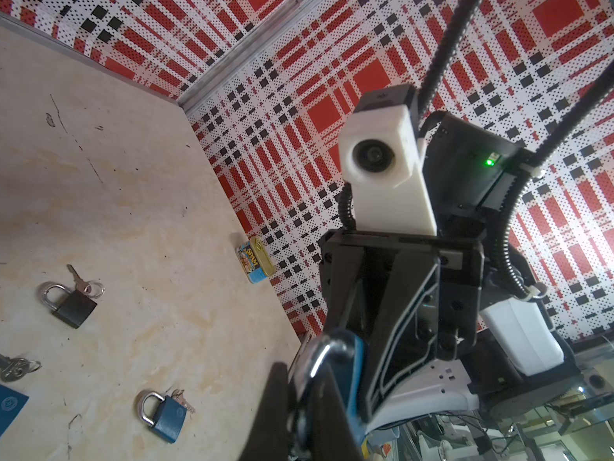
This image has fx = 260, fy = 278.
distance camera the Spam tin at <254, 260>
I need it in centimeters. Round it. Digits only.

63

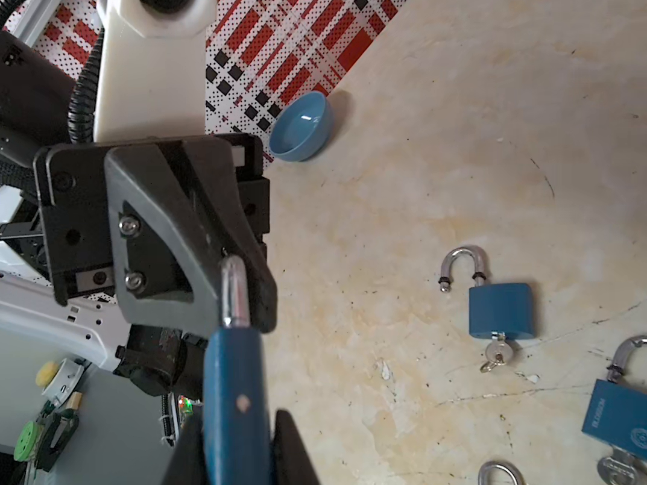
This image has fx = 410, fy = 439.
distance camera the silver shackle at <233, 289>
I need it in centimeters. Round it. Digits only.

10

